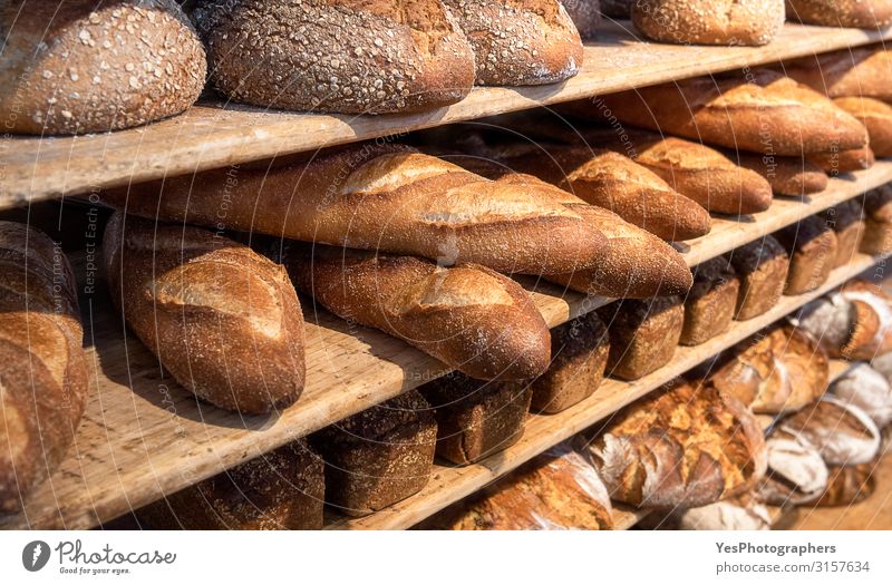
width of the crusty baguette near (381, 211): 79 mm
the dark rye bread near (378, 455) width across: 114 mm
the flour dusted bread near (207, 311) aperture needed: 107 mm
